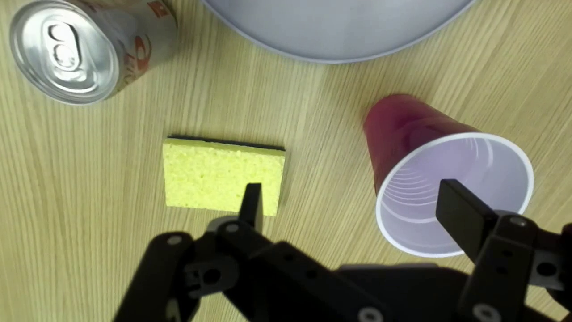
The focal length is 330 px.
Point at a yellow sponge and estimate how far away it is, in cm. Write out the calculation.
Pixel: (211, 168)
Edges: (164, 171), (280, 182)
Size in the image = √((280 − 164)² + (182 − 171)²) = 117 px
Actual size ≈ 10.9 cm
Depth = focal length × actual size / size in the image = 330 × 10.9 / 117 = 30.7 cm
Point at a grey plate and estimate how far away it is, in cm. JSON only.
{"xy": [332, 31], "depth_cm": 25.7}
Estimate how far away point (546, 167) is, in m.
0.322
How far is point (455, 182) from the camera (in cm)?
15.2
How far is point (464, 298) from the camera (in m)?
0.076
